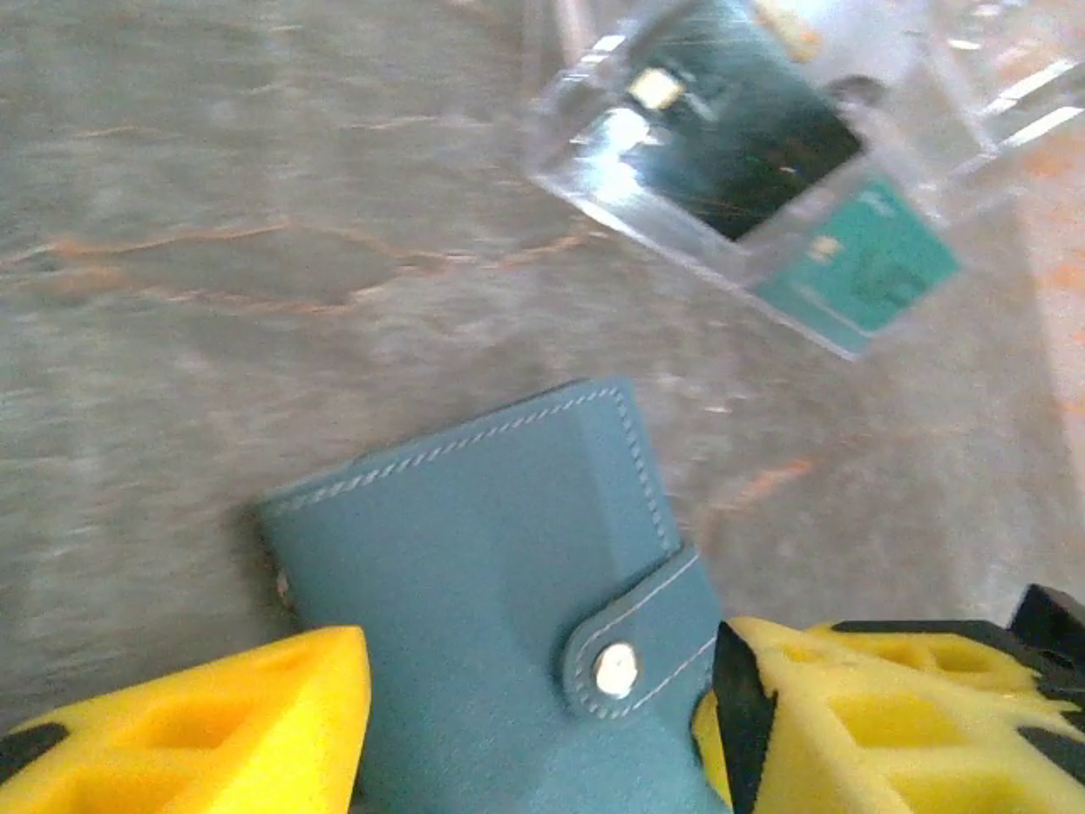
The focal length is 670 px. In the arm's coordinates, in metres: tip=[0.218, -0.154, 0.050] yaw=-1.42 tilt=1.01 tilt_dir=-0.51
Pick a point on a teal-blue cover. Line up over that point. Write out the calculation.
Teal-blue cover: at (502, 546)
Spot straight below the gripper: (444, 648)
Error right in the picture: about 0.009 m
Error up in the picture: about 0.017 m
Picture right, in the arm's axes = (cos(yaw), sin(yaw)) = (cos(-1.42), sin(-1.42)) = (0.150, -0.989)
Picture up, in the arm's axes = (-sin(yaw), cos(yaw)) = (0.989, 0.150)
Move = error right * picture right + error up * picture up = 0.009 * (0.150, -0.989) + 0.017 * (0.989, 0.150) = (0.018, -0.006) m
Goal = tip + move = (0.218, -0.154) + (0.018, -0.006) = (0.236, -0.160) m
Distance to move = sqrt(0.018^2 + (-0.006)^2) = 0.019 m
Lined up before moving (within 0.02 m)? 0.019 < 0.02, so yes
